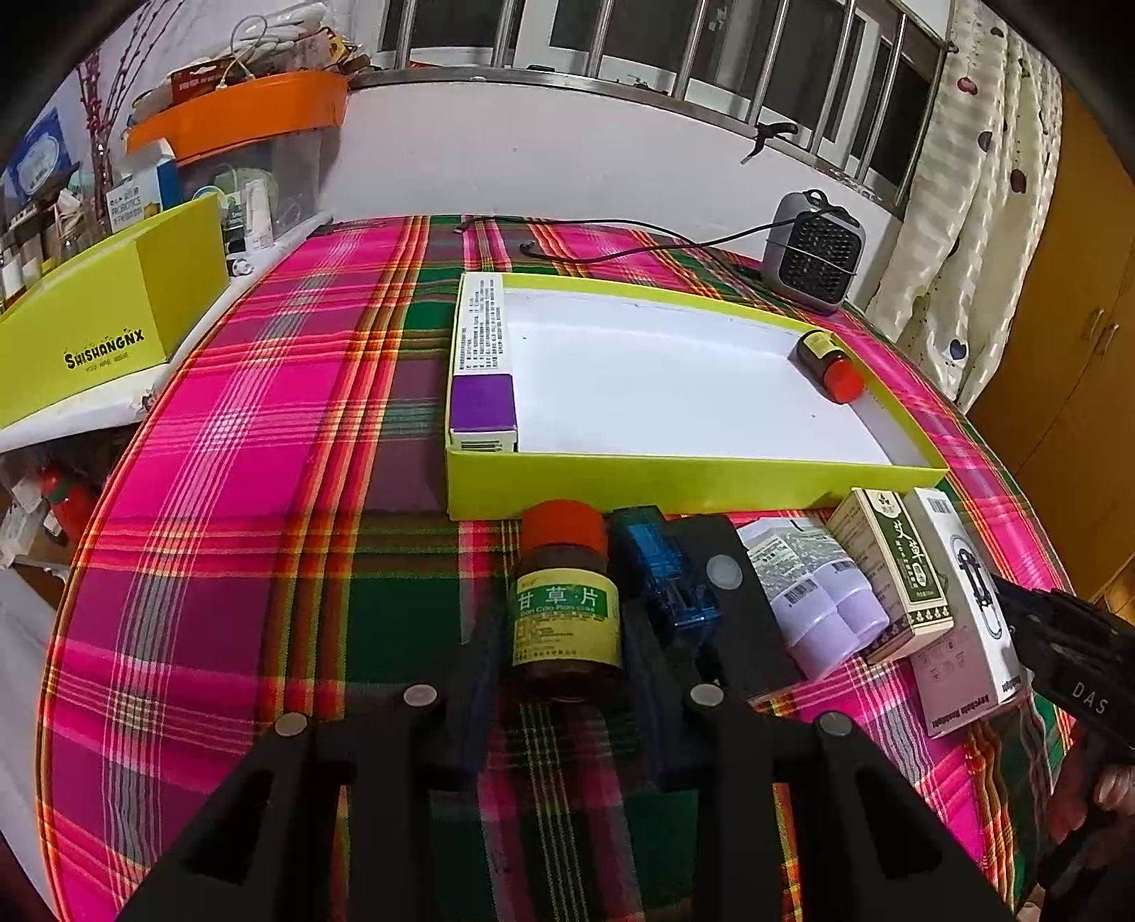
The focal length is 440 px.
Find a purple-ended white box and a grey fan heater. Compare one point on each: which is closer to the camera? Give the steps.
Purple-ended white box: pixel (482, 405), depth: about 13.9 cm
Grey fan heater: pixel (809, 264), depth: about 38.7 cm
Depths: 13.9 < 38.7
Closer: purple-ended white box
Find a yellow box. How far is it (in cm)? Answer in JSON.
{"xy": [490, 484], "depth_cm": 14.2}
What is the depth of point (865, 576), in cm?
14.5
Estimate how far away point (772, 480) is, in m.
0.166
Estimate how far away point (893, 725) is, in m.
0.119
